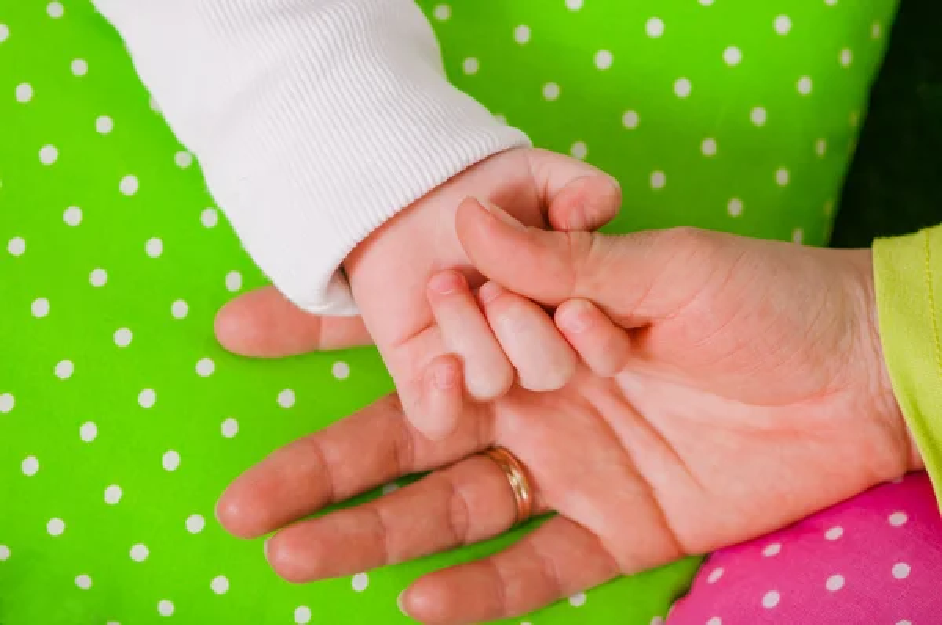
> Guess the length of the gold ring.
~2.0 cm.
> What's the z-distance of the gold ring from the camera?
~38.8 cm.
